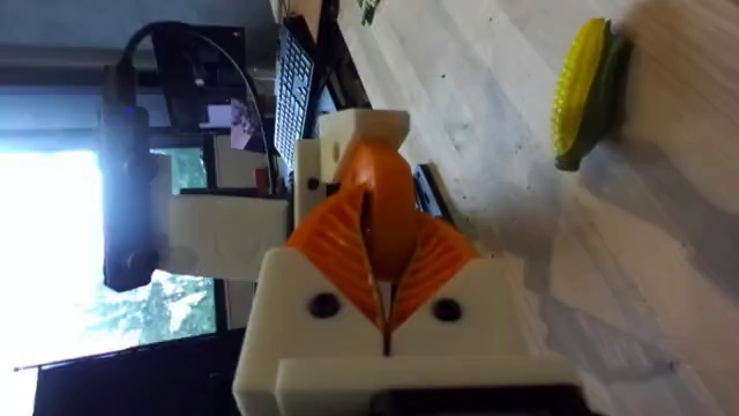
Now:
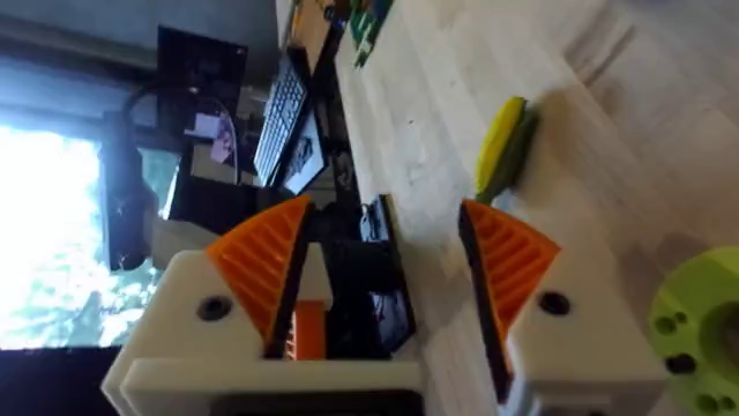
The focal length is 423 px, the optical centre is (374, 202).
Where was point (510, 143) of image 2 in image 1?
[597, 82]
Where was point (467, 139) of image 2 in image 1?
[524, 84]
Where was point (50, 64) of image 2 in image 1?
[55, 84]
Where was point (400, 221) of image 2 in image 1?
[451, 192]
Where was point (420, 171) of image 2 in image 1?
[467, 132]
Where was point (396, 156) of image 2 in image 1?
[432, 118]
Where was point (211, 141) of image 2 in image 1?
[229, 130]
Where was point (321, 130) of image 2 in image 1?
[337, 100]
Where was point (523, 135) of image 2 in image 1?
[611, 68]
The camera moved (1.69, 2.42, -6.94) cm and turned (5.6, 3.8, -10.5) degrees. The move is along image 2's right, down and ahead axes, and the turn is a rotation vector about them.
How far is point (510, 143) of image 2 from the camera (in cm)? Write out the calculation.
In image 1: (597, 82)
Lens distortion: small
Corrected for the turn = (597, 82) rotated by (-5.6, -3.8, 10.5) degrees = (572, 166)
Disparity in x = 572 - 510 = 62 px
Pixels from centre = 572 - 374 = 198 px
Depth = (focal length * move right - pixels from centre * move ahead) / disparity = (423 * 1.69 - 198 * (-6.94)) / 62 = (714.87 - (-1374.12)) / 62 = 2088.99 / 62 = 33.7 cm
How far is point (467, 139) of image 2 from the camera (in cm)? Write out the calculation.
In image 1: (524, 84)
Lens distortion: small
Corrected for the turn = (524, 84) rotated by (-5.6, -3.8, 10.5) degrees = (505, 155)
Disparity in x = 505 - 467 = 38 px
Pixels from centre = 505 - 374 = 131 px
Depth = (focal length * move right - pixels from centre * move ahead) / disparity = (423 * 1.69 - 131 * (-6.94)) / 38 = (714.87 - (-909.14)) / 38 = 1624.01 / 38 = 42.7 cm
